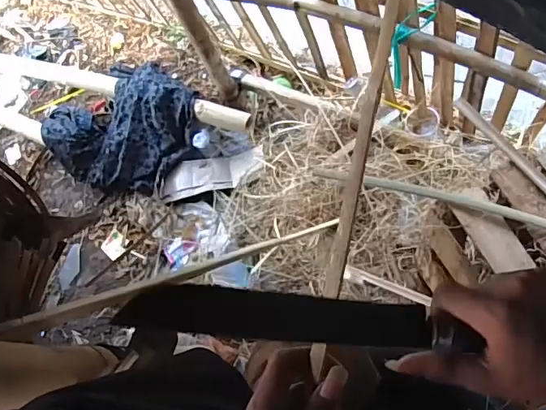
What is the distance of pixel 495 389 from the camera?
0.900 ft

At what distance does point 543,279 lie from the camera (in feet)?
0.924

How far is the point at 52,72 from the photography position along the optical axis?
1.659 m

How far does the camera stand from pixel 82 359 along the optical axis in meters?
0.608

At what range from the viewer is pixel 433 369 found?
28.5 cm

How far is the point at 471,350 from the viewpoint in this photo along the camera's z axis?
28.3cm

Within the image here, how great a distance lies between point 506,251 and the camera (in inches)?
31.10

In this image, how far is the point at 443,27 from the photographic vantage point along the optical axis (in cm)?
85.1
